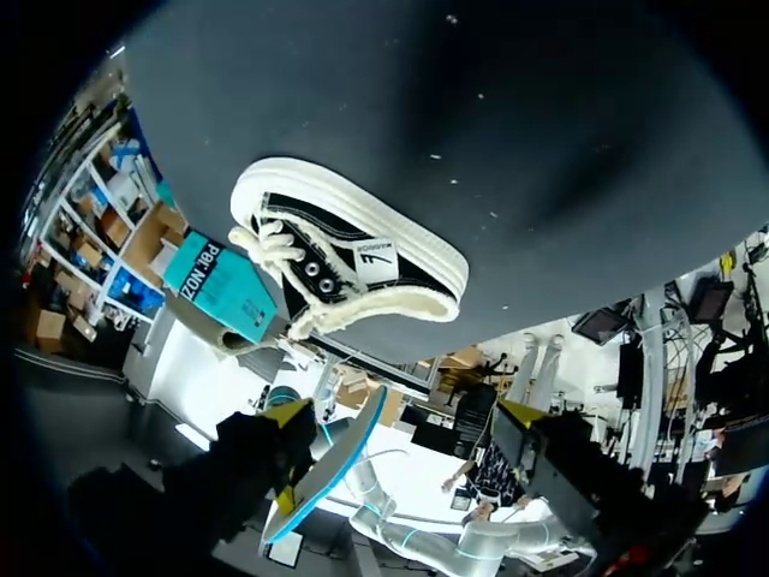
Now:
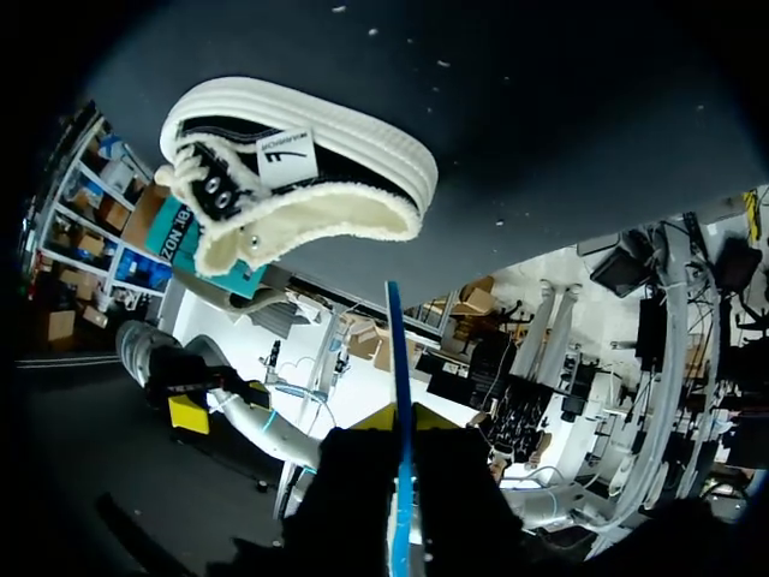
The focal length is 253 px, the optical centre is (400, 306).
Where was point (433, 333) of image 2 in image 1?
[421, 386]
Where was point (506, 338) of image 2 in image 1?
[490, 390]
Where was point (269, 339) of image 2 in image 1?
[256, 382]
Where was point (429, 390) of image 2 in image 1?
[413, 440]
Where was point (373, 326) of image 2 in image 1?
[363, 377]
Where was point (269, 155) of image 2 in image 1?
[364, 257]
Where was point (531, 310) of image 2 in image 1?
[515, 362]
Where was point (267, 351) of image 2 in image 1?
[256, 394]
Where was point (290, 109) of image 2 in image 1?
[379, 220]
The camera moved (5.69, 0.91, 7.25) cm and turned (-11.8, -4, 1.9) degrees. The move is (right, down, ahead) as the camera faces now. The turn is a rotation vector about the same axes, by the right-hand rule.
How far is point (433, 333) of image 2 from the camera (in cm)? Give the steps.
In image 1: (421, 386)
Lens distortion: small
With the camera's turn undone = (421, 386) rotated by (11.8, 4, -1.9) degrees = (439, 331)
Shift in x = 439 - 433 = 6 px, too small to triangulate
Estimated depth: about 149.1 cm
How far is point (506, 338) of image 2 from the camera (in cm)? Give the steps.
In image 1: (490, 390)
Lens distortion: small
With the camera's turn undone = (490, 390) rotated by (11.8, 4, -1.9) degrees = (508, 333)
Shift in y = 333 - 338 = -5 px, too small to triangulate
Estimated depth: about 241.2 cm
